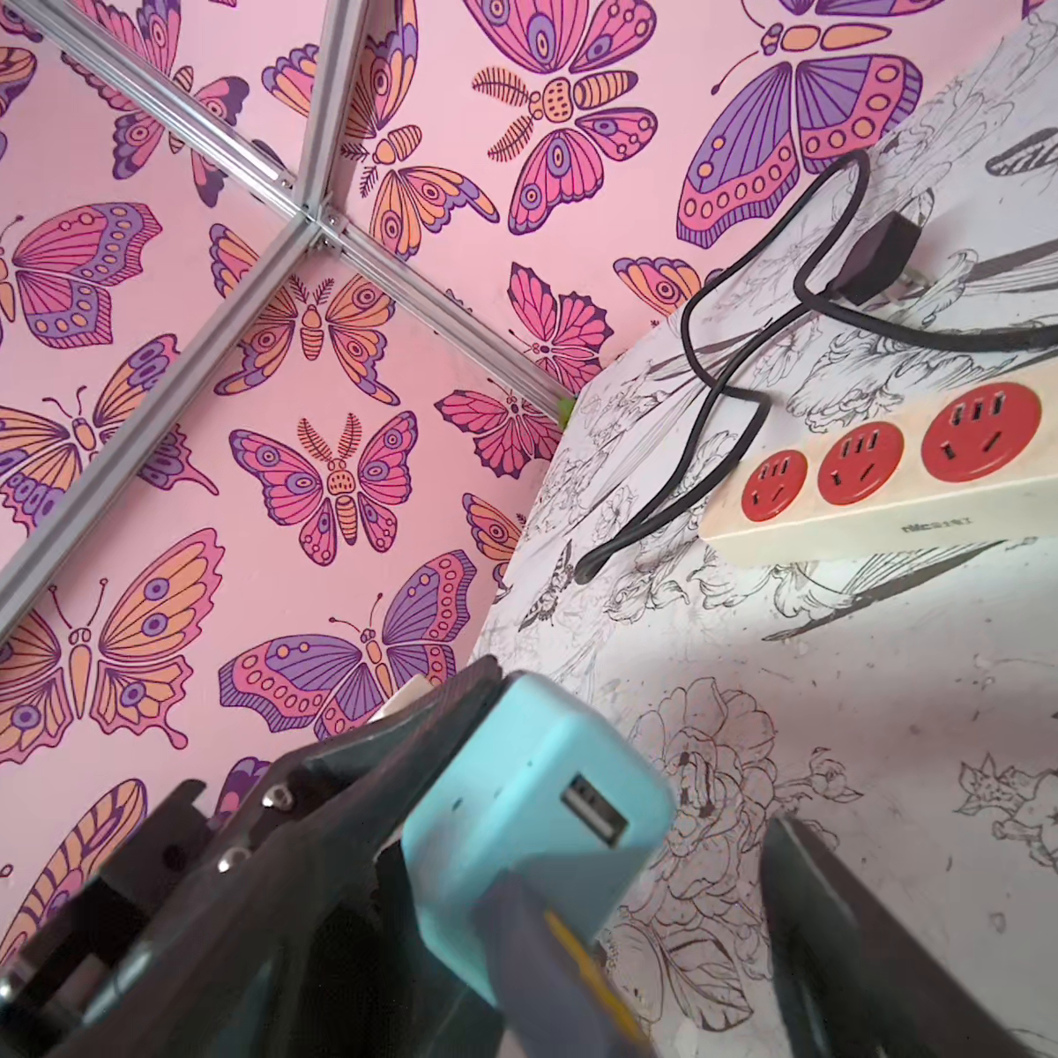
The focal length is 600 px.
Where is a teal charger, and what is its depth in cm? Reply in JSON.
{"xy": [547, 802], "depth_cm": 9.1}
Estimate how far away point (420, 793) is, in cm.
11.5
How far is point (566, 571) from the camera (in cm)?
51.7
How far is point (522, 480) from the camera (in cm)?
81.0
